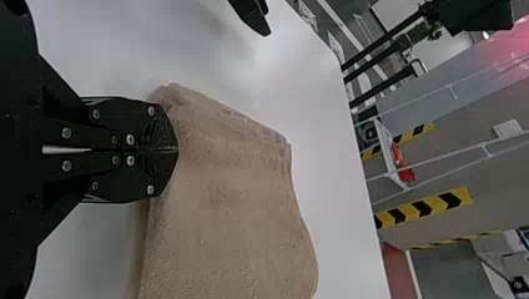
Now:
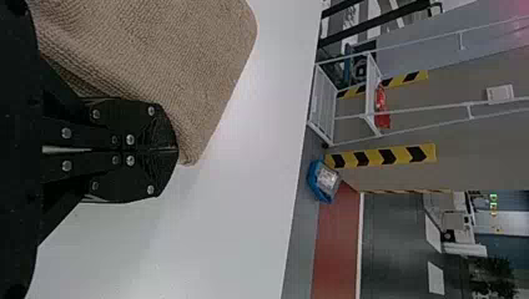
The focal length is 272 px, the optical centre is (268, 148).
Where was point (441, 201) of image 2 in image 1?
[492, 244]
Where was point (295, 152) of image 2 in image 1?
[371, 225]
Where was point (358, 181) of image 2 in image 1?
[400, 239]
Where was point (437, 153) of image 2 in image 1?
[471, 196]
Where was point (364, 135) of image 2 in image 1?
[393, 192]
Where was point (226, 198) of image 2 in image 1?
[345, 269]
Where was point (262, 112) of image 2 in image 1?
[344, 200]
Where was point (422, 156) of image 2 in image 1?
[457, 201]
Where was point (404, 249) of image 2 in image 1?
out of view
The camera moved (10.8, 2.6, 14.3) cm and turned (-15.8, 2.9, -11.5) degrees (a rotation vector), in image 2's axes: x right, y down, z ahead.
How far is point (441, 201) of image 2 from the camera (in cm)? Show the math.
Match in image 1: (492, 244)
Lens distortion: small
Corrected for the turn = (492, 244) rotated by (15.8, -2.9, 11.5) degrees = (441, 200)
Shift in y = 200 - 201 = -1 px, too small to triangulate
Depth ~ 567.6 cm
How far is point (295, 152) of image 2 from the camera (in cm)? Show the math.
Match in image 1: (371, 225)
Lens distortion: small
Corrected for the turn = (371, 225) rotated by (15.8, -2.9, 11.5) degrees = (342, 164)
Shift in x = 342 - 295 = 47 px
Pixels from centre = 342 - 268 = 74 px
Depth = (focal length * move right - pixels from centre * move ahead) / shift = (272 * 10.8 - 74 * 14.3) / 47 = (2937.6 - 1058.2) / 47 = 1879.4 / 47 = 40.0 cm
